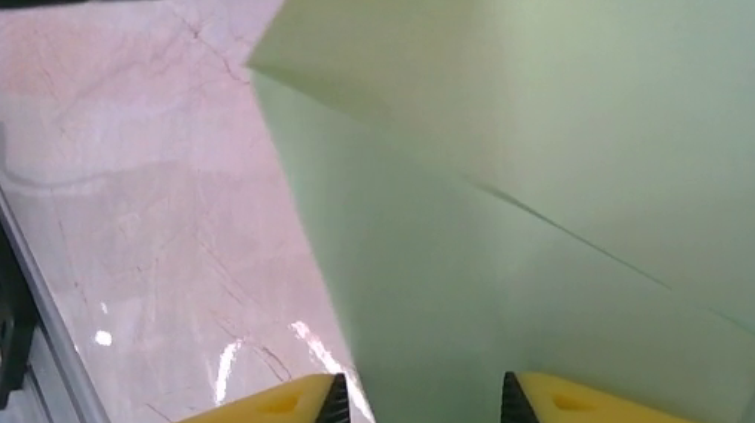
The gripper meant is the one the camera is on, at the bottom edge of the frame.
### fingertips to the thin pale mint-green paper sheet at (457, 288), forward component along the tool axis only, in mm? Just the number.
23

